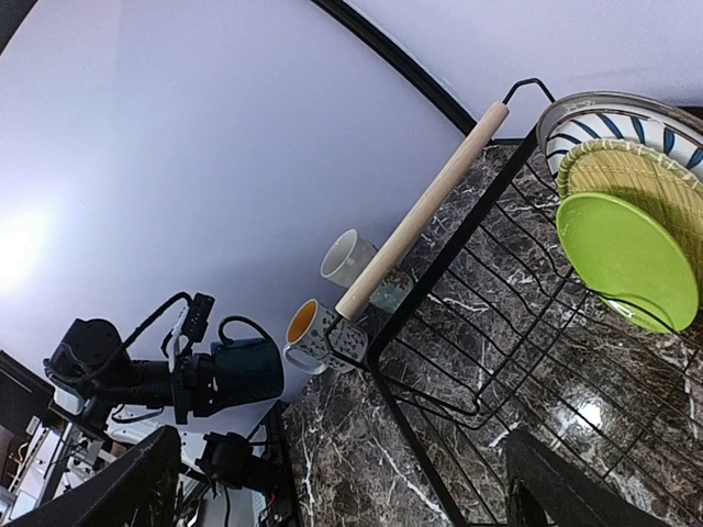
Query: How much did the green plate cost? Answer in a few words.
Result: Can't tell from the photo.
Query: If the gripper moves 2.6 inches in the direction it points, is it still short of the spot seen at (615, 116), or not? Yes or no?
Result: Yes
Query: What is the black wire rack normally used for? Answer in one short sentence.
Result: It is normally used for holding dishes while they dry.
Query: What vertical jog, in the end effector's frame, puts the fingertips in line with the spot seen at (615, 116)?
Result: 3.7 inches up
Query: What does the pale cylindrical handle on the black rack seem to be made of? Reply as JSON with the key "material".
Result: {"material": "wood"}
Query: Looking down from my wrist, is the yellow plate seen at (625, 165) off to my left? Yes or no?
Result: No
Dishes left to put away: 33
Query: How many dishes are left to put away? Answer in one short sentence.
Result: There are 33 dishes left to put away.
